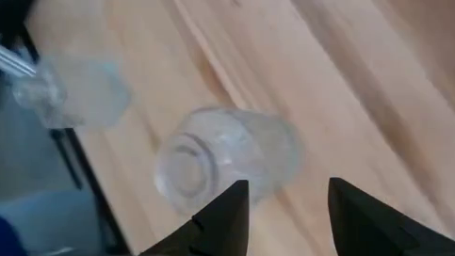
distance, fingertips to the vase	6.6cm
